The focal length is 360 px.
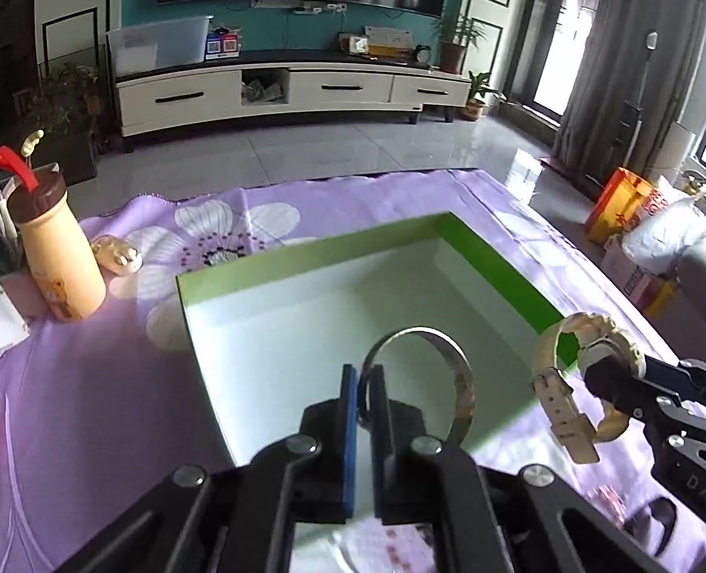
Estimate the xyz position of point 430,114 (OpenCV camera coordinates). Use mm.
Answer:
(533, -1190, 2261)

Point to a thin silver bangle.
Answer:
(458, 366)

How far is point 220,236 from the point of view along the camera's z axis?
0.407 m

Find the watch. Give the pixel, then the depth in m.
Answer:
(589, 350), 0.155 m

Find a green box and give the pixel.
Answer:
(508,271)

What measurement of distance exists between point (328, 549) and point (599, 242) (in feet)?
5.308

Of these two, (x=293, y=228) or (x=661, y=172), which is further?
(x=661, y=172)

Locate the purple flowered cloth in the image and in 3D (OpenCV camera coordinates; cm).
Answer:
(84, 379), at (-23.7, 8.3, 24.7)

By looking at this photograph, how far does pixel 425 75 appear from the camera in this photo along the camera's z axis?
6.041ft

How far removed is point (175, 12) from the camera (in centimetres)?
126.6

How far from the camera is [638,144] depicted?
1.471 m

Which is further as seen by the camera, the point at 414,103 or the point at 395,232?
the point at 414,103

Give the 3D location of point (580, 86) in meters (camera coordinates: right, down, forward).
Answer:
(1.456, -1.289, 1.721)

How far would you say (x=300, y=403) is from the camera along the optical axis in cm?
27.1

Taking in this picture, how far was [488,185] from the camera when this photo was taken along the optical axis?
0.600 metres

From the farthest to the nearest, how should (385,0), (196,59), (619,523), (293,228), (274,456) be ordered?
(385,0) > (196,59) > (293,228) > (619,523) > (274,456)

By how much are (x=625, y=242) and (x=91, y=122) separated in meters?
2.262

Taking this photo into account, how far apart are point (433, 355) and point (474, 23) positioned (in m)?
2.597

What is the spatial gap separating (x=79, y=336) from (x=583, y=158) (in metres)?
2.528

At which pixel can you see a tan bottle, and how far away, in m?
[60, 256], 0.245 m

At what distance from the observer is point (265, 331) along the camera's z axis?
12.46 inches

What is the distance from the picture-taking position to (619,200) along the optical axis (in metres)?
1.186
